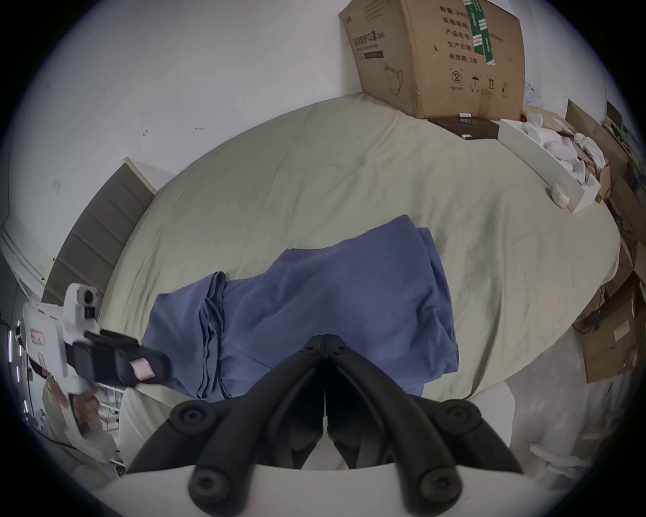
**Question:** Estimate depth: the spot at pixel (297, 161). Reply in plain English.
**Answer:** 407 mm or so.

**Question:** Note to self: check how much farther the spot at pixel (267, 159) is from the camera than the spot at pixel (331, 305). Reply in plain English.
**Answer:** Roughly 293 mm.

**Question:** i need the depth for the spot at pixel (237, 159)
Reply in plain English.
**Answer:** Estimated at 570 mm.

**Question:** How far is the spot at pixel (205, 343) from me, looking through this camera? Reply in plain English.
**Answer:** Somewhere near 201 mm.

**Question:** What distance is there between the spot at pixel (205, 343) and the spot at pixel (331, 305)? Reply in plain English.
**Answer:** Straight line: 175 mm.

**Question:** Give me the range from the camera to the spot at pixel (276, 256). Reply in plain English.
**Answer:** Around 265 mm.

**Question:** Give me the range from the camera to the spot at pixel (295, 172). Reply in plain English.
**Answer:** Estimated at 380 mm.

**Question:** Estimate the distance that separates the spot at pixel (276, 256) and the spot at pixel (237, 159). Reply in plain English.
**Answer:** Approximately 516 mm.

